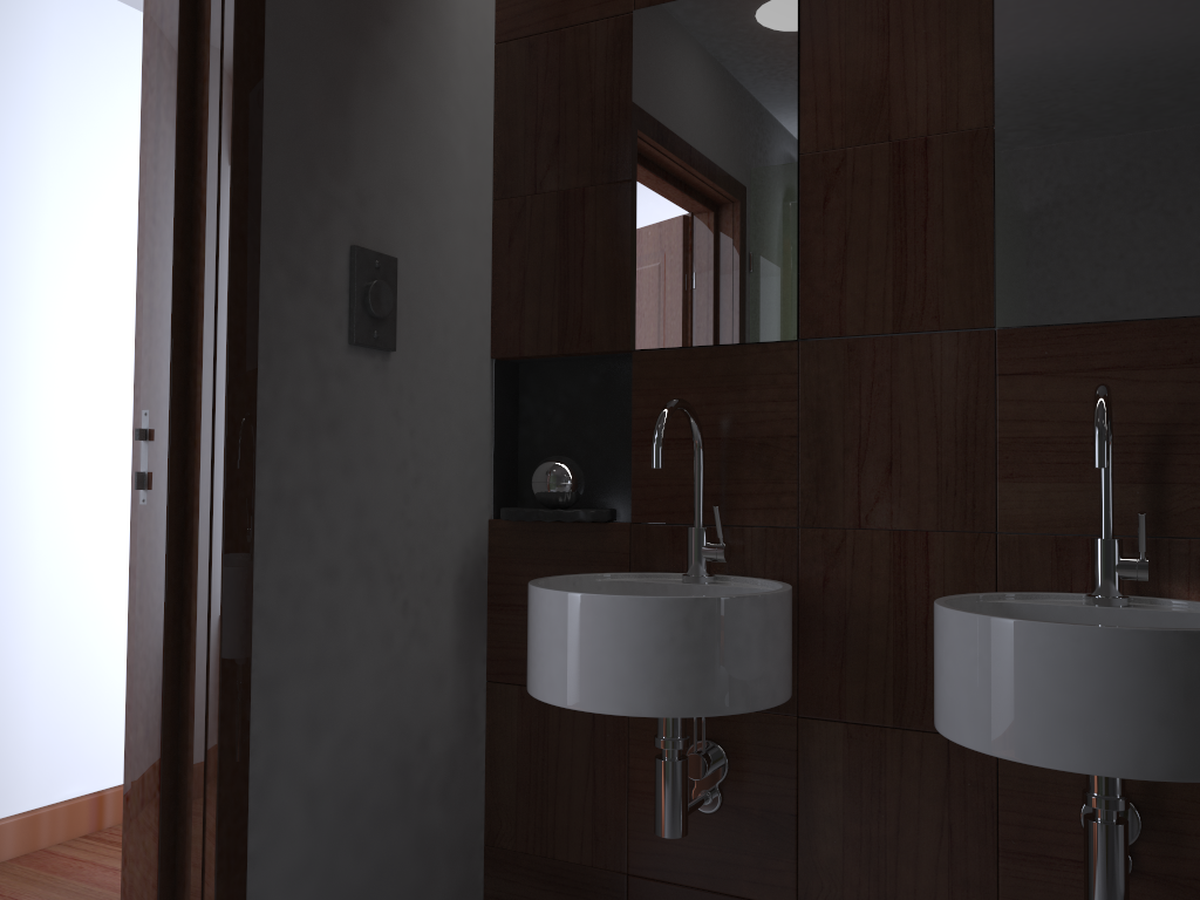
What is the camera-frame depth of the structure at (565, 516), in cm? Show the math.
Edge pixels: (500, 514), (616, 515)
Physical size across the view ~ 22.1 cm
Apparent size = sqrt((616 - 500)**2 + (515 - 514)**2) = 116 px
Focal length ~ 1040 px
Distance from the camera = focal length * physical size / apparent size = 1040 * 22.1 / 116 = 198.1 cm
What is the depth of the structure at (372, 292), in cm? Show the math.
Edge pixels: (374, 250), (372, 348)
Physical size across the view ~ 16.3 cm
Apparent size = sqrt((374 - 372)**2 + (348 - 250)**2) = 98 px
Distance from the camera = focal length * physical size / apparent size = 1040 * 16.3 / 98 = 173.0 cm
